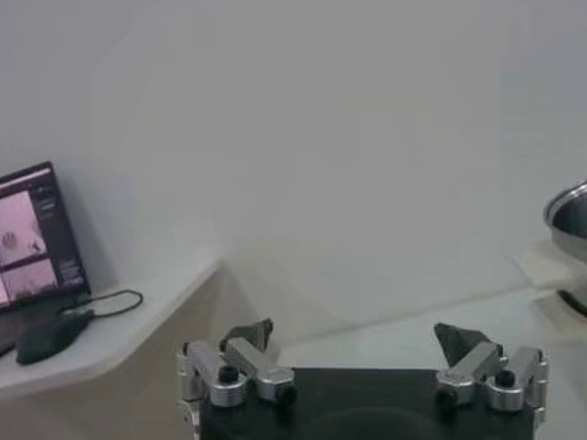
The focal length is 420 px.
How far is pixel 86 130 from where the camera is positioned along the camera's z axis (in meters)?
0.80

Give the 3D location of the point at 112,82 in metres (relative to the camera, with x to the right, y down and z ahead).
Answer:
(-0.312, -0.240, 0.771)

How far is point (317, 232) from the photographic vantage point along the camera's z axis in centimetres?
75.2

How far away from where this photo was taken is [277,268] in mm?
781

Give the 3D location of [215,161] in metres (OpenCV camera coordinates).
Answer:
(-0.136, -0.103, 0.764)

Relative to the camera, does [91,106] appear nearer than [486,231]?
No

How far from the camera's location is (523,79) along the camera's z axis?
633 mm

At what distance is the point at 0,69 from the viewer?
808mm

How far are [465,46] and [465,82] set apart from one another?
5.4 cm

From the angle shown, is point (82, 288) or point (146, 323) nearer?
point (146, 323)

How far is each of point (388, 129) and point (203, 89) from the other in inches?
12.73

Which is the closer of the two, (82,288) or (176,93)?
(176,93)

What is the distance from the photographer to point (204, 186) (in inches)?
30.60

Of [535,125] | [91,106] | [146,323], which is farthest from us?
[91,106]

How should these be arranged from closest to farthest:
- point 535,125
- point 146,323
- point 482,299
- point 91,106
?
point 146,323 → point 535,125 → point 482,299 → point 91,106

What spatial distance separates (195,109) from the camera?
751 millimetres

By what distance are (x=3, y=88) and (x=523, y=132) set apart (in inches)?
36.04

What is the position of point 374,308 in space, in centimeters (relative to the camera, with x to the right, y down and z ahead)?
(15.0, 16.2, 75.8)

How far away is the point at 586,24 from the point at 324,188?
1.580 feet

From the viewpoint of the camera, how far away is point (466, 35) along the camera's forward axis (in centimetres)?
63.7

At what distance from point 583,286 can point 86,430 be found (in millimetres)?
990

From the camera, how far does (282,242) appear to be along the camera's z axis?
769 millimetres

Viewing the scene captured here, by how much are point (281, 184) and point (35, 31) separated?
1.646 ft
